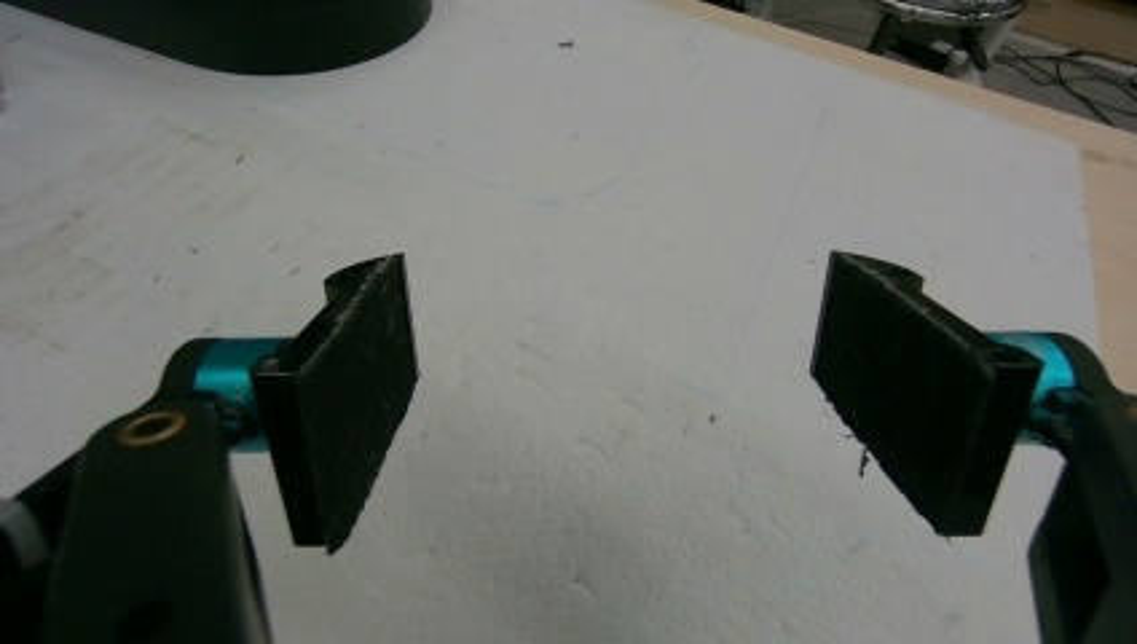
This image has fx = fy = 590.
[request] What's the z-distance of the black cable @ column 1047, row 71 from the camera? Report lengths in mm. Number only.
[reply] 1642
